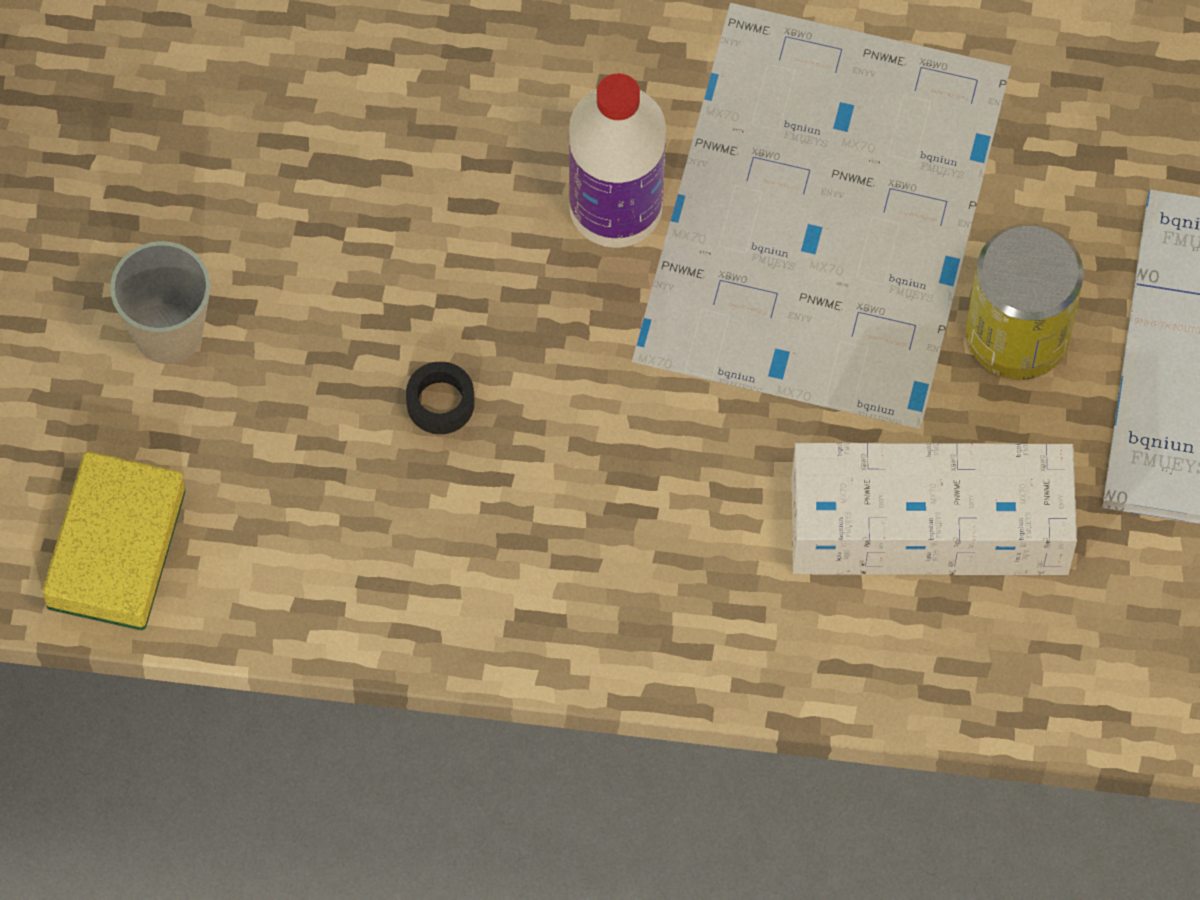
<question>The box @ column 933, row 509 is how far from the spot at column 906, row 766? (Unit: metres) Tell me briefly.</question>
<answer>Straight-line distance, the spot at column 906, row 766 to the box @ column 933, row 509: 0.18 meters.</answer>
<question>The sponge @ column 114, row 541 is how far from the can @ column 1024, row 301? (Unit: metres) Tell me briefly.</question>
<answer>Straight-line distance, the can @ column 1024, row 301 to the sponge @ column 114, row 541: 0.65 meters.</answer>
<question>The spot at column 154, row 301 is how far from the spot at column 1027, row 287? (Unit: metres) Tell me briefly.</question>
<answer>Straight-line distance, the spot at column 1027, row 287 to the spot at column 154, row 301: 0.62 meters.</answer>
<question>The spot at column 792, row 257 is how far from the spot at column 1003, row 237? (Unit: metres) Tell me briefly.</question>
<answer>Straight-line distance, the spot at column 1003, row 237 to the spot at column 792, row 257: 0.18 meters.</answer>
<question>The spot at column 384, row 581 is how far from the spot at column 42, row 491? (Unit: metres) Tell me briefly.</question>
<answer>Straight-line distance, the spot at column 42, row 491 to the spot at column 384, row 581: 0.25 meters.</answer>
<question>How far is the sponge @ column 114, row 541 from me, looking through this camera? (Unit: metres) Tell me briefly.</question>
<answer>The z-distance from the camera to the sponge @ column 114, row 541 is 3.51 meters.</answer>
<question>Quick sanity check: the spot at column 792, row 257 more than 5 meters out from the camera? (Y/N)</question>
<answer>N</answer>
<question>Tell me the distance from the viewpoint to the spot at column 1027, row 287. (Unit: metres) Tell me briefly.</question>
<answer>From the viewpoint of this photo, the spot at column 1027, row 287 is 3.51 meters away.</answer>
